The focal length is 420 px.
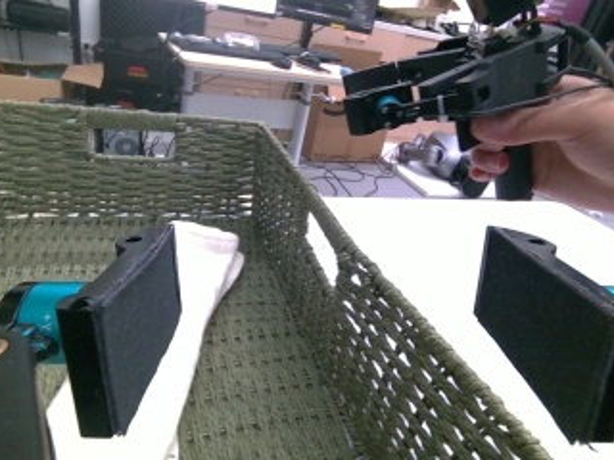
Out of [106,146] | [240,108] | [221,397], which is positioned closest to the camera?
[221,397]

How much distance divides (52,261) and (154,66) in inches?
101.19

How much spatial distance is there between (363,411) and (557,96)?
0.216 m

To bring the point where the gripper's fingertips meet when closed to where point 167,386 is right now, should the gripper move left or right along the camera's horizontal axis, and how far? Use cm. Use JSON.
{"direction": "left", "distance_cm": 8.7}

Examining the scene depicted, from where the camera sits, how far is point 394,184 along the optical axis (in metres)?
2.597

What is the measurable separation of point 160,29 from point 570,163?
9.310 feet

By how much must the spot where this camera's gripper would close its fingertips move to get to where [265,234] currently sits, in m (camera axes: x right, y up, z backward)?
(-0.047, 0.003, -0.314)

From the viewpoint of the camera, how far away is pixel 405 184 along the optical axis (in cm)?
264.0

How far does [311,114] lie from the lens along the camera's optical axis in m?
2.591

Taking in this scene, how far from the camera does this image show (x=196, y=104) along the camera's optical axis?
74.80 inches

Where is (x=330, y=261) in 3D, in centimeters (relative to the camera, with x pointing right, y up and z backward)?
(2.5, -3.5, -45.9)

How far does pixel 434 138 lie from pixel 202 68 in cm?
183.5

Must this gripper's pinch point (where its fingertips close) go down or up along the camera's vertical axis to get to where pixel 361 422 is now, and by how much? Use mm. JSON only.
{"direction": "down", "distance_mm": 110}

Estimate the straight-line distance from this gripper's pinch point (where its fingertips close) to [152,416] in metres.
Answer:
0.175

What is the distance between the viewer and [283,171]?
0.364m

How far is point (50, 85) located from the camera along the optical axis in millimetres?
2150

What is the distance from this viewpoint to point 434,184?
2.639 metres

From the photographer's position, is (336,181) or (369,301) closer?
(369,301)

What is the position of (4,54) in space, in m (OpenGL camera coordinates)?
(-2.000, 1.162, -2.642)

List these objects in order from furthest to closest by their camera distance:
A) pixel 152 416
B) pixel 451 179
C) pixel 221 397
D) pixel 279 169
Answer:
pixel 451 179, pixel 279 169, pixel 221 397, pixel 152 416

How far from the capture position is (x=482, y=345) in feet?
1.266

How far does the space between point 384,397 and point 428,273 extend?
274 mm

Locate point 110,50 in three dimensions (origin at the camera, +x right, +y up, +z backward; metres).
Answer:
(-1.207, 1.100, -2.485)

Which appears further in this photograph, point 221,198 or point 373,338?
point 221,198

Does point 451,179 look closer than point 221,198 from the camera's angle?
No

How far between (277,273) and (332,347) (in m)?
0.124

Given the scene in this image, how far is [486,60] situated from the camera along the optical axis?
0.222 metres
